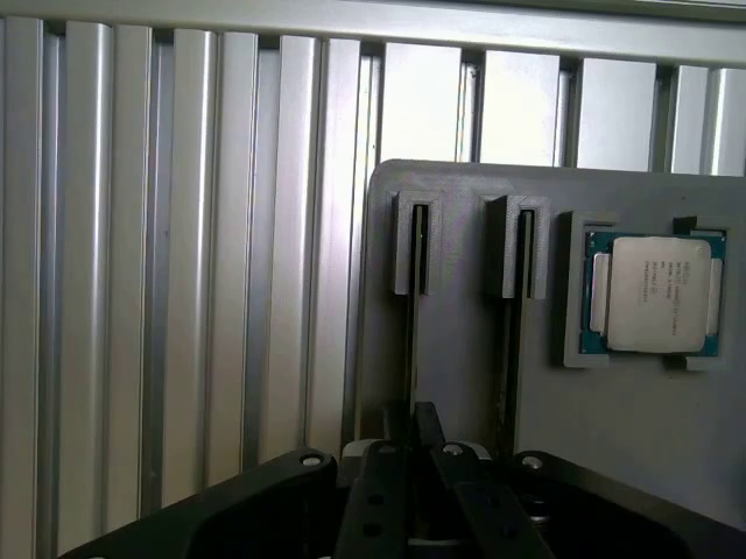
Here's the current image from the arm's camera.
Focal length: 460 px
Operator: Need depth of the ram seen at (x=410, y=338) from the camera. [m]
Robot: 0.167 m.
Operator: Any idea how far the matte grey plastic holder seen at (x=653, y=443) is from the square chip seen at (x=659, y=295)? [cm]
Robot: 6.2 cm.
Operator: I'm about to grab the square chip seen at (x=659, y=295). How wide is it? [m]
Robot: 0.051 m.
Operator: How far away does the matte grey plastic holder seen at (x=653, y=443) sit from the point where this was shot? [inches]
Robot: 7.1 in.
